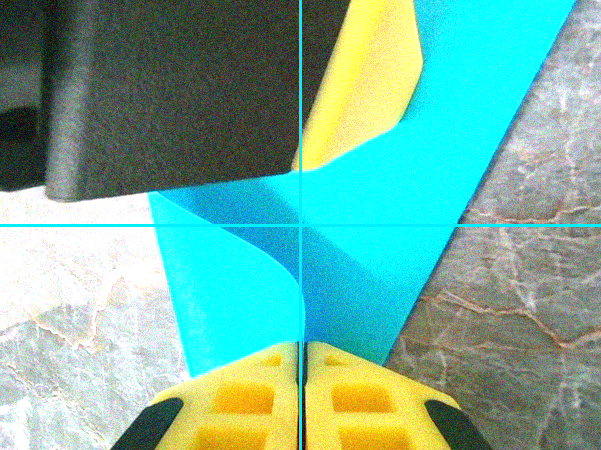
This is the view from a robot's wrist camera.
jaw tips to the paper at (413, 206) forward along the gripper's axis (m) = 0.007
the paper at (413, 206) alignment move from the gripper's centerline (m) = right 0.024, up 0.040
